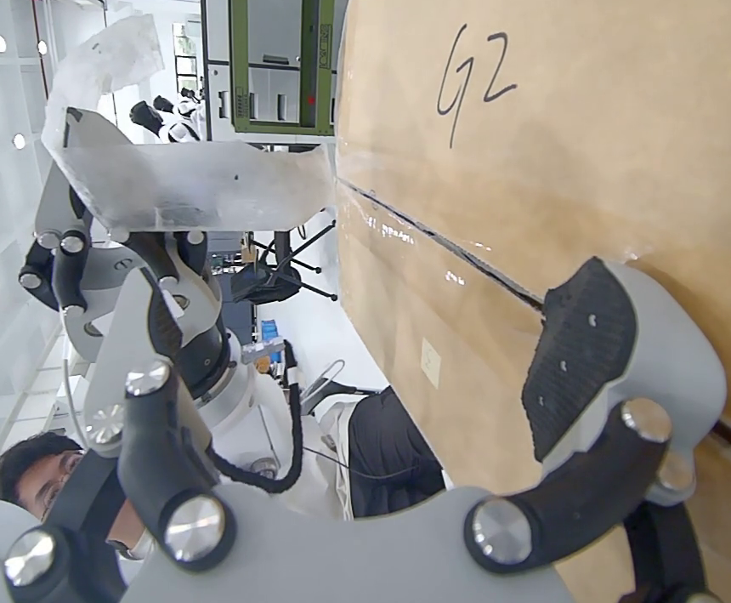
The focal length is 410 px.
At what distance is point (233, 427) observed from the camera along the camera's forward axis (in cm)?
28.0

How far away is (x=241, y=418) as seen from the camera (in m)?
0.28

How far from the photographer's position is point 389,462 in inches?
36.20

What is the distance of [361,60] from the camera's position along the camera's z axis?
233 millimetres

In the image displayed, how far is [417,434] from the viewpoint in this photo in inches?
32.78

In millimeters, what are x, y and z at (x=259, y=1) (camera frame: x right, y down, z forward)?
(-443, -1212, 1493)

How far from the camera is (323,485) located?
96.6 centimetres

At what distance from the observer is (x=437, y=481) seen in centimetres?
93.9

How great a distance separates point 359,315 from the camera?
309 mm
